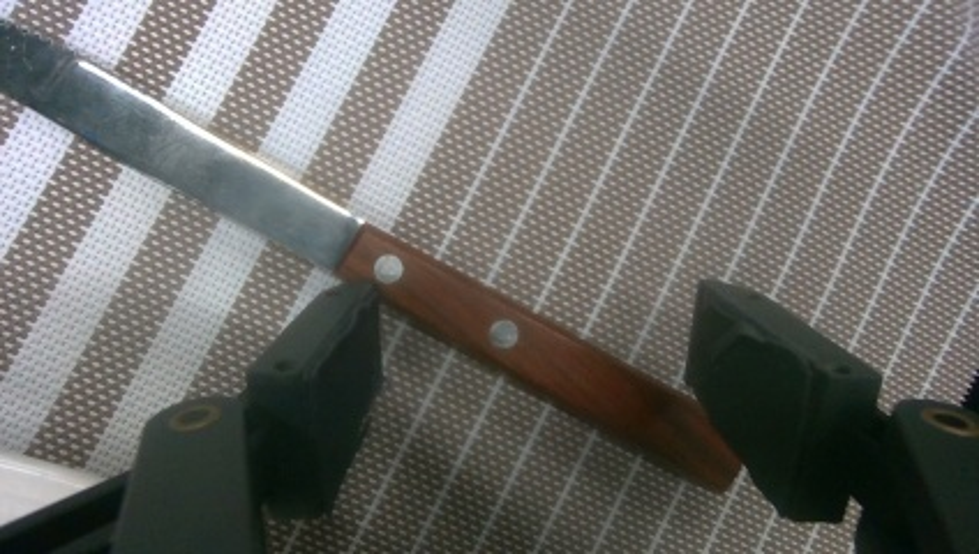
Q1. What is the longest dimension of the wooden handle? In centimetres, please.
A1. 9.3 cm.

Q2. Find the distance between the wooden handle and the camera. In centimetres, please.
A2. Depth: 11.7 cm.

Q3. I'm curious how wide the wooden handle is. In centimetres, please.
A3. Around 1.5 cm, I'd say.

